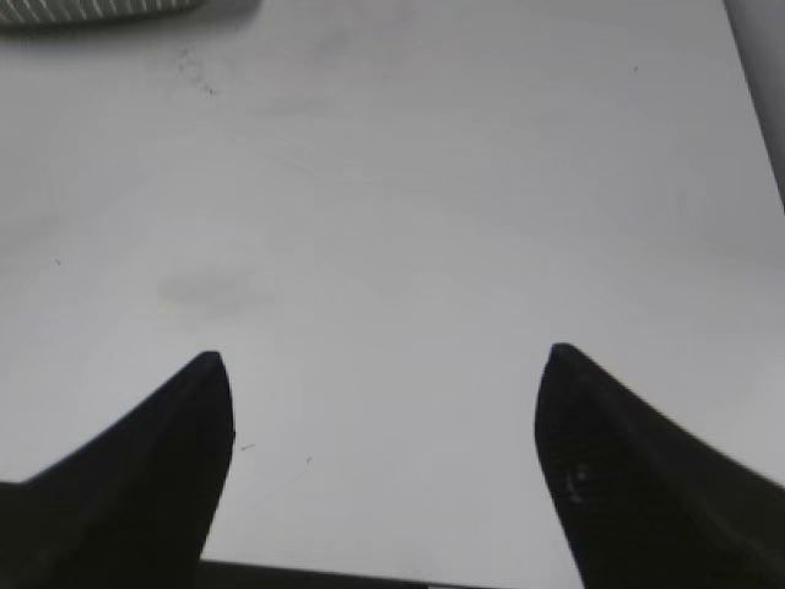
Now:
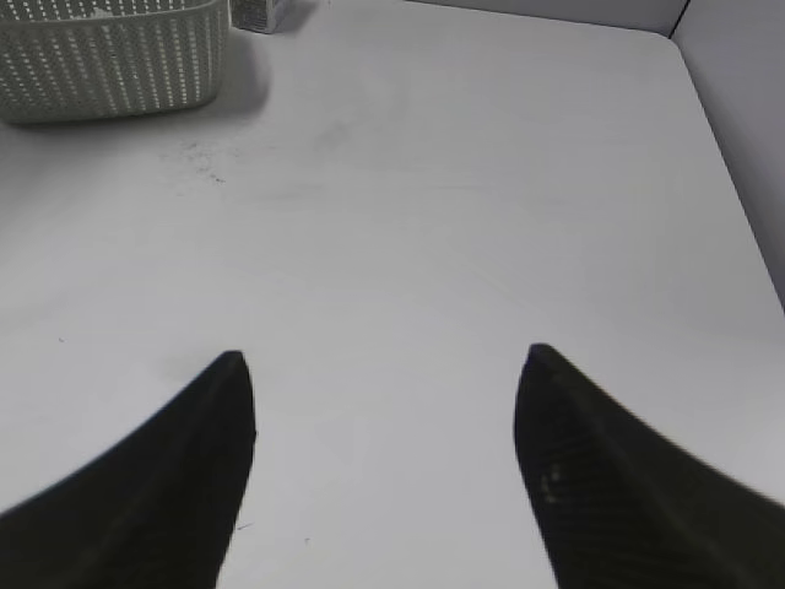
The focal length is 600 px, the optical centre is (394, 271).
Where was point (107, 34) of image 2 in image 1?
out of view
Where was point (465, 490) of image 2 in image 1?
[462, 413]
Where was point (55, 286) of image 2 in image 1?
[46, 202]
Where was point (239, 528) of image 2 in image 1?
[240, 445]
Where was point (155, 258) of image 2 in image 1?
[148, 174]
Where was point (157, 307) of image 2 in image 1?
[152, 226]
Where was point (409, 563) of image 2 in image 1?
[405, 481]
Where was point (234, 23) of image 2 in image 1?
out of view
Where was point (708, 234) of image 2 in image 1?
[722, 160]
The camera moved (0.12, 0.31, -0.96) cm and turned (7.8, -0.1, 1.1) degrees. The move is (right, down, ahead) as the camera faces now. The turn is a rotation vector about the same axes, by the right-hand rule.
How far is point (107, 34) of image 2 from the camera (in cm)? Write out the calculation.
Same point in image 1: out of view, so can't triangulate
Depth ≈ 40.5 cm
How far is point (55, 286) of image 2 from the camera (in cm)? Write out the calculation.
Same point in image 1: (46, 202)
Lens distortion: small
With the camera's turn undone = (46, 202) rotated by (-7.8, 0.1, -1.1) degrees = (49, 291)
Disparity in x = 49 - 55 = -6 px, too small to triangulate
Depth ≈ 37.2 cm
